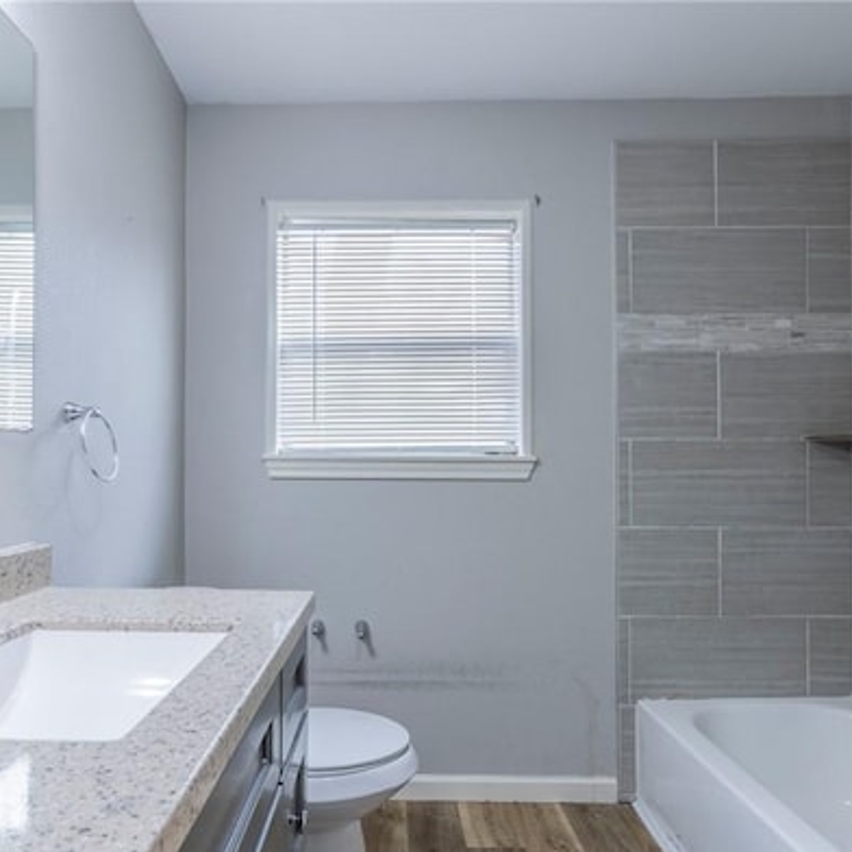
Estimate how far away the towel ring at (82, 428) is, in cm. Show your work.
Edges: (69, 402), (113, 481)
Physical size ≈ 21.6 cm
Size in the image = √((113 − 69)² + (481 − 402)²) = 90 px
Focal length ≈ 680 px
Distance from the camera = focal length × physical size / size in the image = 680 × 21.6 / 90 = 163.2 cm
